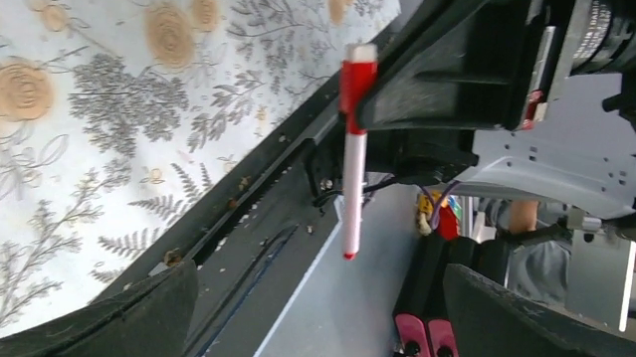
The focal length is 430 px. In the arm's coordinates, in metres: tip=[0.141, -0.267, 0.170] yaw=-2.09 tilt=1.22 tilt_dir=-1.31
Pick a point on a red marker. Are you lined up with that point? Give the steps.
Red marker: at (358, 72)
Spot straight below the gripper: (44, 232)
Error right in the image ≈ 0.059 m
Error up in the image ≈ 0.078 m
Image right, in the arm's axes = (cos(yaw), sin(yaw)) = (cos(-2.09), sin(-2.09)) = (-0.496, -0.868)
Image up, in the arm's axes = (-sin(yaw), cos(yaw)) = (0.868, -0.496)
Move = error right * image right + error up * image up = 0.059 * (-0.496, -0.868) + 0.078 * (0.868, -0.496) = (0.038, -0.090) m
New position = tip + move = (0.141, -0.267) + (0.038, -0.090) = (0.179, -0.357) m
Distance to move = sqrt(0.038^2 + (-0.090)^2) = 0.098 m
Lined up (within 0.02 m)? 0.098 >= 0.02, so no
